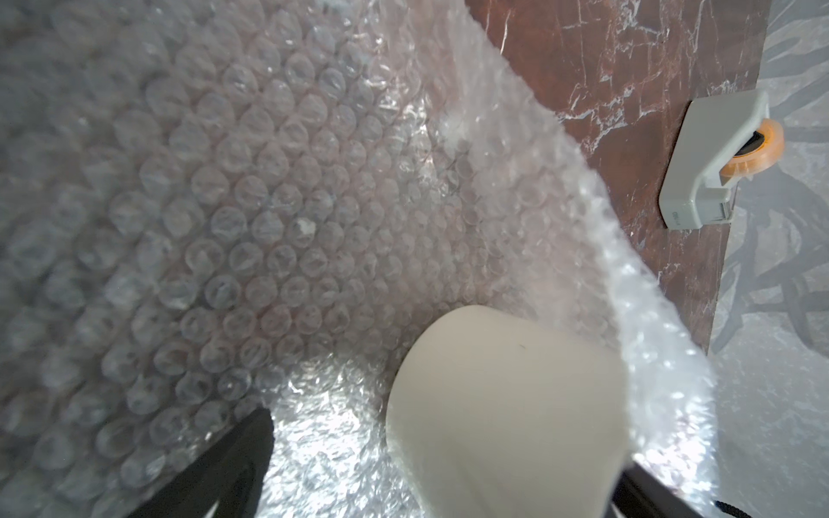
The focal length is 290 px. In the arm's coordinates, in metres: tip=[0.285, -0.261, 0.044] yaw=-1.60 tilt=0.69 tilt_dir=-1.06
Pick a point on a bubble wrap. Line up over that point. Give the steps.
Bubble wrap: pixel (286, 175)
Going straight down, the gripper lands at: (368, 377)
Gap right in the picture ~ -0.028 m
Gap up in the picture ~ 0.075 m
Picture right, in the arm's axes = (cos(yaw), sin(yaw)) = (cos(-1.60), sin(-1.60)) = (-0.029, -1.000)
Picture up, in the arm's axes = (-sin(yaw), cos(yaw)) = (1.000, -0.029)
Move = gap right * picture right + gap up * picture up = -0.028 * (-0.029, -1.000) + 0.075 * (1.000, -0.029) = (0.076, 0.026) m
New position = tip + move = (0.285, -0.261) + (0.076, 0.026) = (0.361, -0.235) m
Length of the move = sqrt(0.076**2 + 0.026**2) = 0.080 m
Lined up before the move (within 0.02 m)? 0.080 >= 0.02, so no
